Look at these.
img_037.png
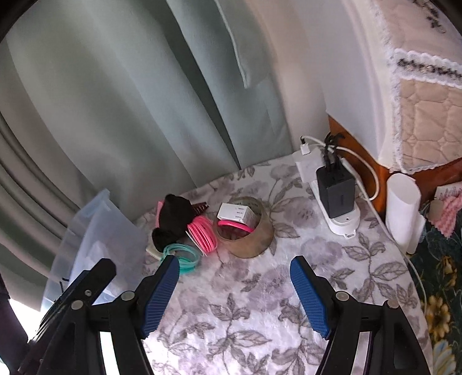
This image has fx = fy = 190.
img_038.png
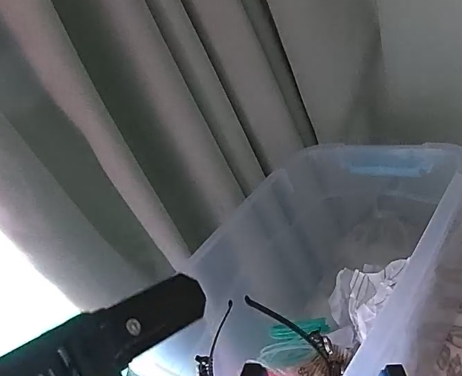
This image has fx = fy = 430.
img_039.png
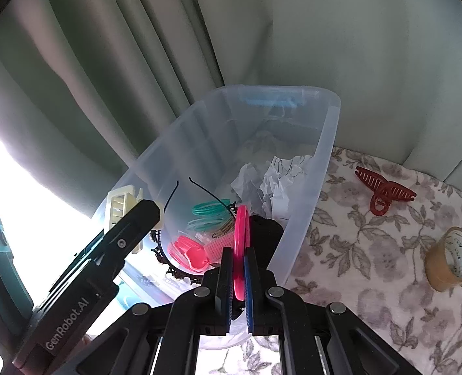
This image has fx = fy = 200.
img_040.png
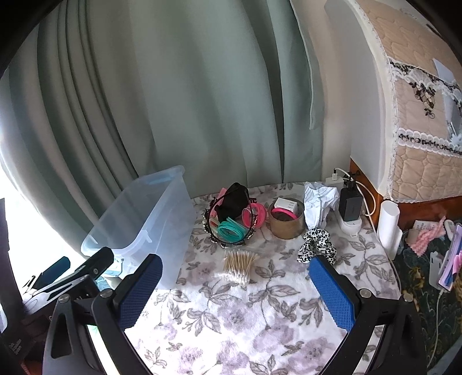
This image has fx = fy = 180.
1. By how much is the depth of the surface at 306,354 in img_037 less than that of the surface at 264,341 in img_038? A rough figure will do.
29 cm.
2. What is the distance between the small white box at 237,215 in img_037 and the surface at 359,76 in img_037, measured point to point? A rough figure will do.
25 cm.
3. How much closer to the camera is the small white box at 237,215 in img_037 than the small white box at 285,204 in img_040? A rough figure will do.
11 cm.
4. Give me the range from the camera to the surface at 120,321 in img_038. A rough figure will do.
12 cm.
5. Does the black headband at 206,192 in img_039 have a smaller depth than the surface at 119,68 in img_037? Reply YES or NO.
NO.
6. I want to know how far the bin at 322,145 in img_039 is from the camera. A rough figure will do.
16 cm.
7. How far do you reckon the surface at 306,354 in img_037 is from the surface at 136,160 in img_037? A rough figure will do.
46 cm.
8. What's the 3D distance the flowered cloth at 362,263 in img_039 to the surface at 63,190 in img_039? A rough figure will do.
42 cm.
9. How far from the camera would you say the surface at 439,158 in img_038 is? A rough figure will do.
36 cm.
